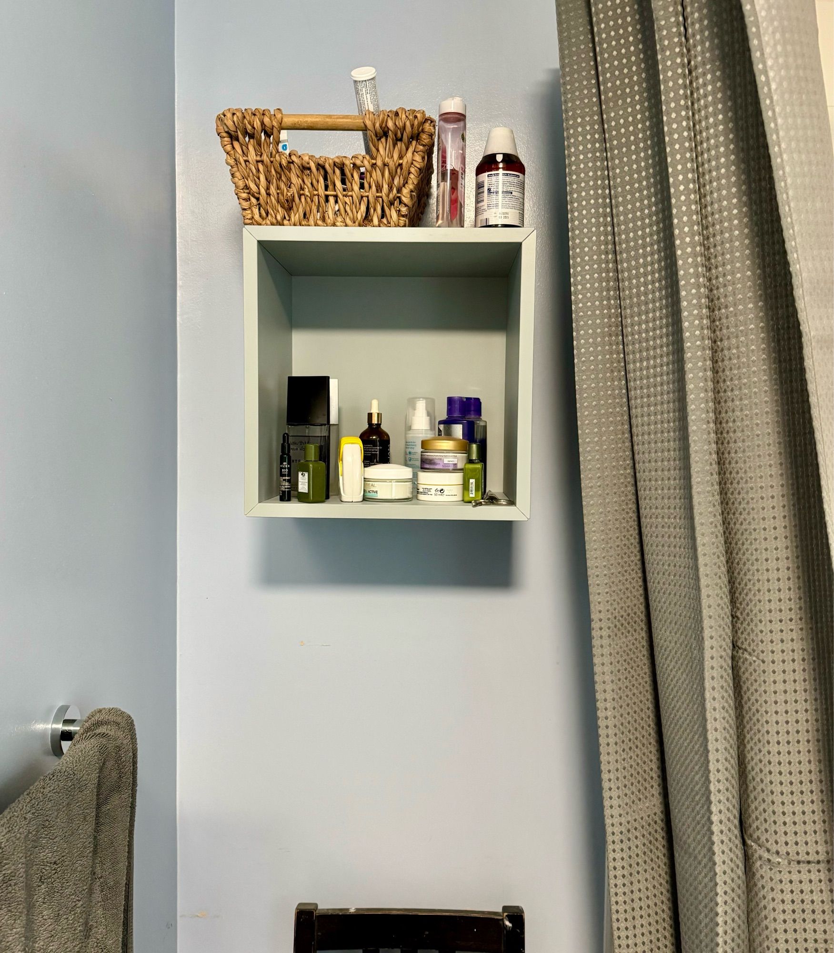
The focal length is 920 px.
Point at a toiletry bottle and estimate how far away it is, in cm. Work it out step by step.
Pixel: (451, 163)
Edge pixels: (449, 228), (452, 96)
Apparent span = sqrt((452 - 449)^2 + (228 - 96)^2) = 132 px
Real span: about 16.7 cm
Depth = focal length * real span / apparent span = 920 * 16.7 / 132 = 116.4 cm
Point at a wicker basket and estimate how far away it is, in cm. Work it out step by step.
Pixel: (329, 177)
Edge pixels: (226, 164), (432, 173)
Apparent span = sqrt((432 - 226)^2 + (173 - 164)^2) = 206 px
Real span: about 25.0 cm
Depth = focal length * real span / apparent span = 920 * 25.0 / 206 = 111.7 cm
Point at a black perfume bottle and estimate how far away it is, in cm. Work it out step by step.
Pixel: (308, 421)
Edge pixels: (306, 376), (326, 497)
Apparent span = sqrt((326 - 306)^2 + (497 - 376)^2) = 123 px
Real span: about 15.9 cm
Depth = focal length * real span / apparent span = 920 * 15.9 / 123 = 118.9 cm
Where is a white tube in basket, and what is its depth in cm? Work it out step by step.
Pixel: (366, 92)
Edge pixels: (364, 65), (367, 153)
Apparent span = sqrt((367 - 364)^2 + (153 - 65)^2) = 88 px
Real span: about 10.9 cm
Depth = focal length * real span / apparent span = 920 * 10.9 / 88 = 114.0 cm
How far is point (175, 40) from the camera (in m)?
1.33
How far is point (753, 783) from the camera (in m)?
1.00
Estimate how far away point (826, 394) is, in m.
0.91
